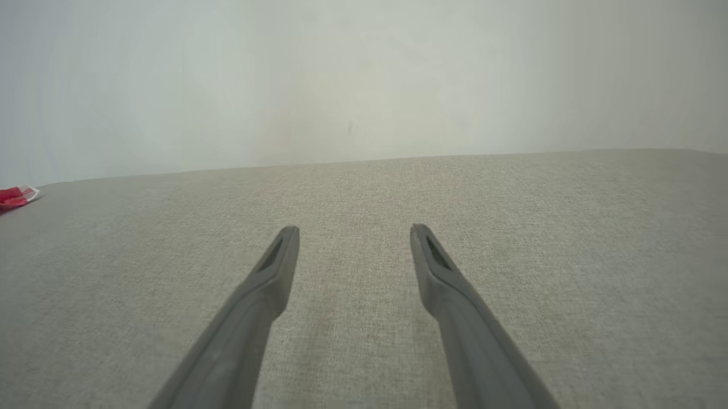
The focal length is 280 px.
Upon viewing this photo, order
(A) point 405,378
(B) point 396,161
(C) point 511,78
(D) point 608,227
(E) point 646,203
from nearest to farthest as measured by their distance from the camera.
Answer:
(A) point 405,378 → (D) point 608,227 → (E) point 646,203 → (B) point 396,161 → (C) point 511,78

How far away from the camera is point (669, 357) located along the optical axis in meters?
0.111

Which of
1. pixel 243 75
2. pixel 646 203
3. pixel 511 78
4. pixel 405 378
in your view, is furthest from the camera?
pixel 243 75

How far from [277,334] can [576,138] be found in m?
0.535

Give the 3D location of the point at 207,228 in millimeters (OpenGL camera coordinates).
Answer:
(-126, 0, -222)

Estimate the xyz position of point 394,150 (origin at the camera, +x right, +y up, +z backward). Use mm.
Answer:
(53, 138, -496)

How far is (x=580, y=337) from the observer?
0.122 m

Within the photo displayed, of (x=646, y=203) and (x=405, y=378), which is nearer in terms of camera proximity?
(x=405, y=378)

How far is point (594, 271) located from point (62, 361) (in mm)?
289

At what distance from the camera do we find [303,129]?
0.495 m

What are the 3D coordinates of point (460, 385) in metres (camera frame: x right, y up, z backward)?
(0.022, -0.037, -0.065)

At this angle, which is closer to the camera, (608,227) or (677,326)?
(677,326)

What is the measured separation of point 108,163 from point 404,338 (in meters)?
0.751

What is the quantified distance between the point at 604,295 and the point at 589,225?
0.064 m

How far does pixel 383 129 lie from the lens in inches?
18.85

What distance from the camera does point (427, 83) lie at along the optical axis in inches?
17.03

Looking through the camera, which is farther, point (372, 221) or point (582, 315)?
point (372, 221)

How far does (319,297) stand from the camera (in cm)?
15.4

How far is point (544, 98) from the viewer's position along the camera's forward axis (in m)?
0.422

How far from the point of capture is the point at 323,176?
302 millimetres

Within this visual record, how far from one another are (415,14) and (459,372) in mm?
466

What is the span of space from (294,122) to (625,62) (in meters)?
0.515

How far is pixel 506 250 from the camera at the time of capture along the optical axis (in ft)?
0.559
